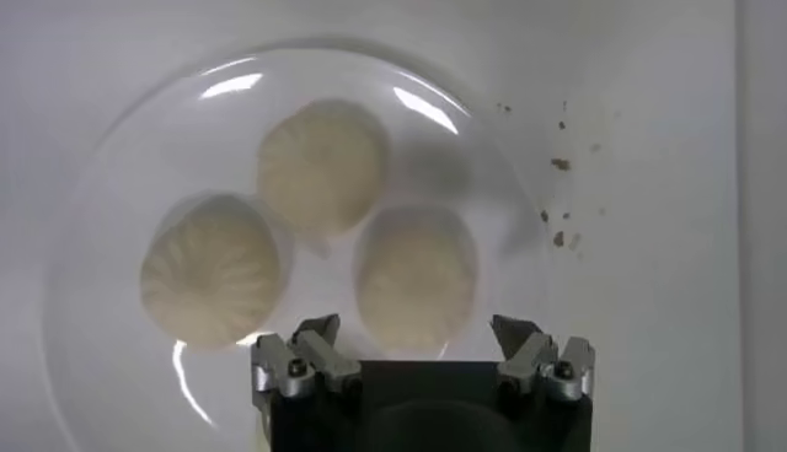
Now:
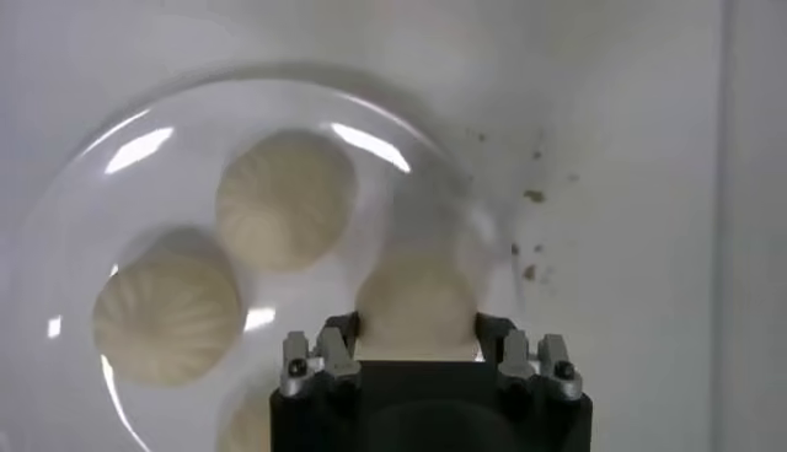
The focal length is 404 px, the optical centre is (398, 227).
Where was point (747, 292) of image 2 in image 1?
out of view
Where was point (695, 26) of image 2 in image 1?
out of view
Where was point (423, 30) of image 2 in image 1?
out of view
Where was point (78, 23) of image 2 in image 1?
out of view
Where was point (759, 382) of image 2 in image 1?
out of view
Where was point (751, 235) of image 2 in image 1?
out of view
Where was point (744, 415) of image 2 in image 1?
out of view
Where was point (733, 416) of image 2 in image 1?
out of view
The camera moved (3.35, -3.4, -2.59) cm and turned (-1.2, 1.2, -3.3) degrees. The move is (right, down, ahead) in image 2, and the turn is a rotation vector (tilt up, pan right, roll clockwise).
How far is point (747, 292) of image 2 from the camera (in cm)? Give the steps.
Same point in image 1: out of view, so can't triangulate
Depth by eye ≈ 31.4 cm
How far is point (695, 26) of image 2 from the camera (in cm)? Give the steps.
Same point in image 1: out of view, so can't triangulate
Depth by eye ≈ 33.4 cm
